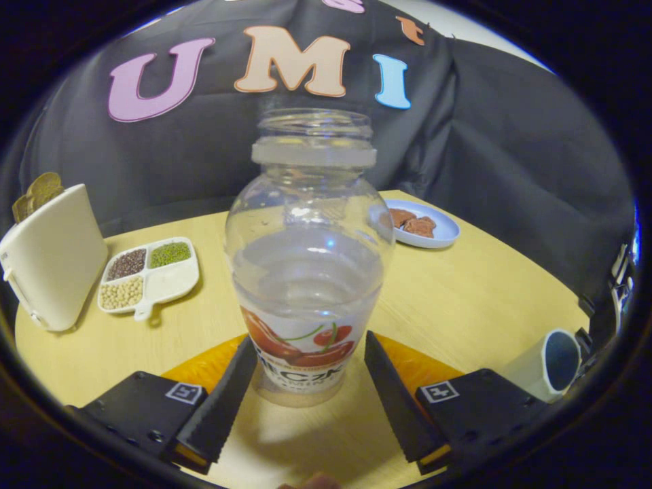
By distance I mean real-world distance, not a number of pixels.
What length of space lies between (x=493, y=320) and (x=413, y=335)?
0.125 metres

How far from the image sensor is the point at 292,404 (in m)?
0.124

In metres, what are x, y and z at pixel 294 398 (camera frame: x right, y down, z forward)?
(-0.023, 0.133, 0.128)

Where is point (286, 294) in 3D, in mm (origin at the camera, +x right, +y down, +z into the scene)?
(-13, 19, 71)

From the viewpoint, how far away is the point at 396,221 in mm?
426

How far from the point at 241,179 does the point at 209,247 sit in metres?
0.308

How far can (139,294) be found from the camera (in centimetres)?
17.9

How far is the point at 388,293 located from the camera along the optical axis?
0.262 m

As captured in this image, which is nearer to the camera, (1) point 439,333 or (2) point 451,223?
(1) point 439,333

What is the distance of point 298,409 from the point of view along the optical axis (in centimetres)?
12.1

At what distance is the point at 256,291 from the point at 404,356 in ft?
0.298

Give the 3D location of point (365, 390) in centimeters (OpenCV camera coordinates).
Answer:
(3.4, 13.6, 14.2)

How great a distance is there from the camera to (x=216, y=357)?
0.319 ft

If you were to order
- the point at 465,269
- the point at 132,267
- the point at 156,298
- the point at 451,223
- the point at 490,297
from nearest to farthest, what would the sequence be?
the point at 156,298
the point at 132,267
the point at 490,297
the point at 465,269
the point at 451,223

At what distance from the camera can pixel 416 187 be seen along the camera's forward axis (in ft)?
2.836

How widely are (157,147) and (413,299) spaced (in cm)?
62.7

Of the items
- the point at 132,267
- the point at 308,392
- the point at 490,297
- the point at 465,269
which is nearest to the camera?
the point at 308,392

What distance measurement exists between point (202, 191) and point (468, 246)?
643 mm

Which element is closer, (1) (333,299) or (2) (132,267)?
(1) (333,299)

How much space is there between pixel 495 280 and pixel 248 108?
0.673 m

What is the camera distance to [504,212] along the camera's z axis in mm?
739

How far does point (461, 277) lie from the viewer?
0.298 metres

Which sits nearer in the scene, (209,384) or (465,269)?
(209,384)
